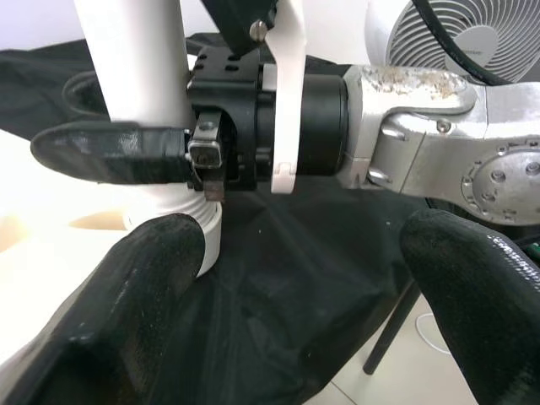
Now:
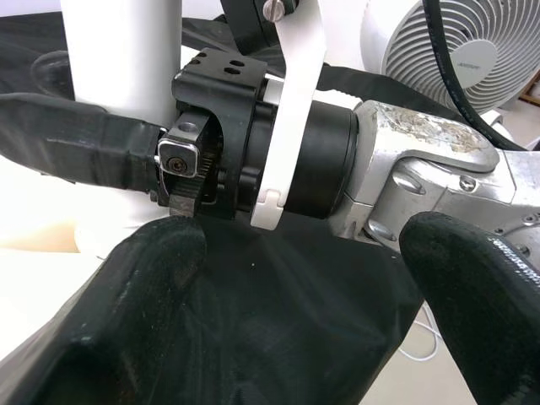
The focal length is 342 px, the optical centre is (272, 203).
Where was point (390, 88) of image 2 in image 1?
hidden
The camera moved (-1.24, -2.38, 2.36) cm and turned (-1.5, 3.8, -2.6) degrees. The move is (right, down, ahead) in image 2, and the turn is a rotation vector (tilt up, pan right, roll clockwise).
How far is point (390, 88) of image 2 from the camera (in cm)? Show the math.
In image 1: hidden, so can't triangulate
Estimated depth ≈ 46.5 cm
